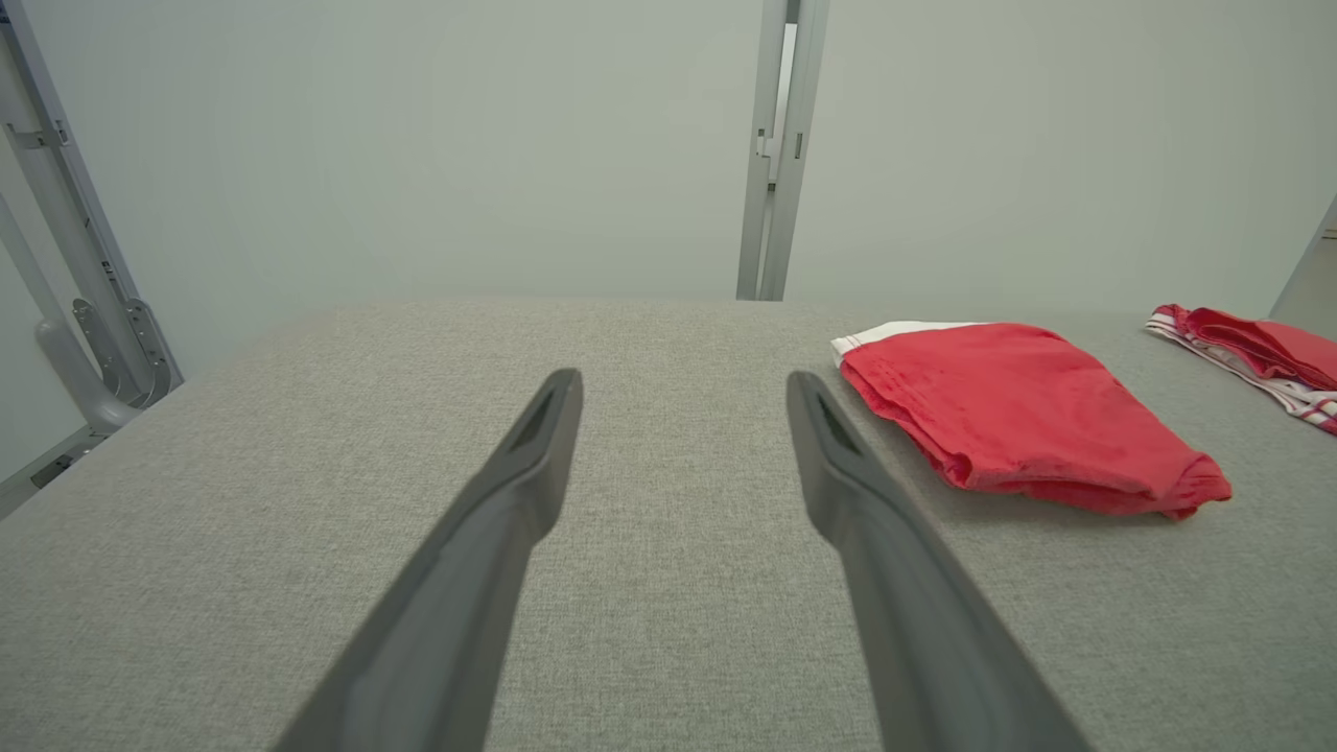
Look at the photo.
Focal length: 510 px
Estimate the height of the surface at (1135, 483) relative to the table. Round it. 4cm
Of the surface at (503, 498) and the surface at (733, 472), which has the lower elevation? the surface at (733, 472)
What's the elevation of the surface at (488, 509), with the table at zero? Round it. 15cm
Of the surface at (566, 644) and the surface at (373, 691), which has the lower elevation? the surface at (566, 644)
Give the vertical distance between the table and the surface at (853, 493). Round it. 15cm
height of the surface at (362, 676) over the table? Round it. 15cm
